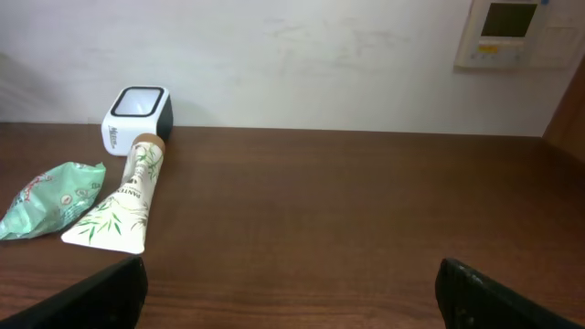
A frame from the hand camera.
The distance between the lens and the point at (243, 212) is 15.2 inches.
From where the picture was taken, the point at (469, 87) is about 23.2 inches away.
The scene depth at the point at (337, 177) is 18.5 inches.
The front-to-back separation from the point at (429, 293) back to the point at (57, 151) is 8.8 inches.
Relative to the camera, the point at (36, 113) sits at a depth of 24.2 inches.
